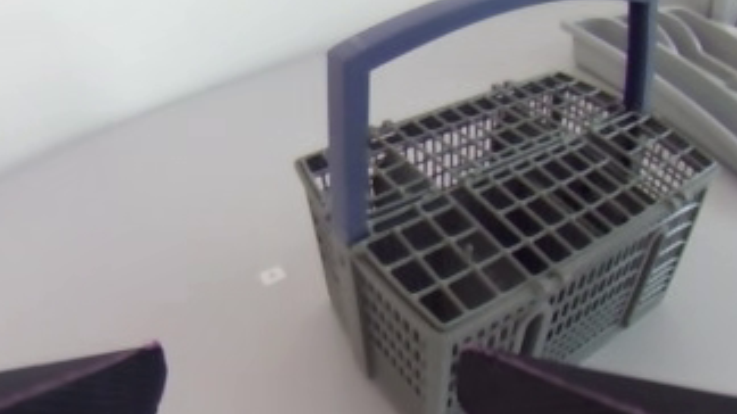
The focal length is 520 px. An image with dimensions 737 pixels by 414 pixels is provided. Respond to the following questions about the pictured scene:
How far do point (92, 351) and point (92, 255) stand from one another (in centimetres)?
11.8

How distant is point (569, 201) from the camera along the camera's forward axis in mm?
250

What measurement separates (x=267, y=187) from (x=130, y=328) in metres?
0.187

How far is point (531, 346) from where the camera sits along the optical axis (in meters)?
0.239

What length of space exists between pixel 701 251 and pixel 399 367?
0.950ft

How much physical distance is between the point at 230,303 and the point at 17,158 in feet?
1.487

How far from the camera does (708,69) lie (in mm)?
606

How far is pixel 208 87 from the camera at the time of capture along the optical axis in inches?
26.81

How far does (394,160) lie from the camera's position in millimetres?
286

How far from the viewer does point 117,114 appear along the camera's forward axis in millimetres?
635

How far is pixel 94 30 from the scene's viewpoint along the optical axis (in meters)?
0.561

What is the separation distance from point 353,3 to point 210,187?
0.397 meters

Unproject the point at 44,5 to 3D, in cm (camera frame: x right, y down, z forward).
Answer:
(-38.9, -25.7, 50.9)

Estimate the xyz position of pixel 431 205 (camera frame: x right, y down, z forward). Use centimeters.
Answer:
(3.0, -0.1, 24.9)

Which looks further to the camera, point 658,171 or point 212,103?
point 212,103

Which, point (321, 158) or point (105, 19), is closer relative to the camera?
point (321, 158)

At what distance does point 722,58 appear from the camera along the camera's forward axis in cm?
63.1

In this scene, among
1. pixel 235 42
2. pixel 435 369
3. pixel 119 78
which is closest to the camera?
pixel 435 369

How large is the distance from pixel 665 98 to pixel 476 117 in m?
0.331

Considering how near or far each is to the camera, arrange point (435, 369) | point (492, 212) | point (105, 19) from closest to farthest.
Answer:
point (435, 369), point (492, 212), point (105, 19)

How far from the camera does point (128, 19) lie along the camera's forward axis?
1.897 feet

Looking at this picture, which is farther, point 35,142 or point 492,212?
point 35,142

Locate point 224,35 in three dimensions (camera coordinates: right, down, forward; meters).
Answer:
(-0.192, -0.238, 0.659)
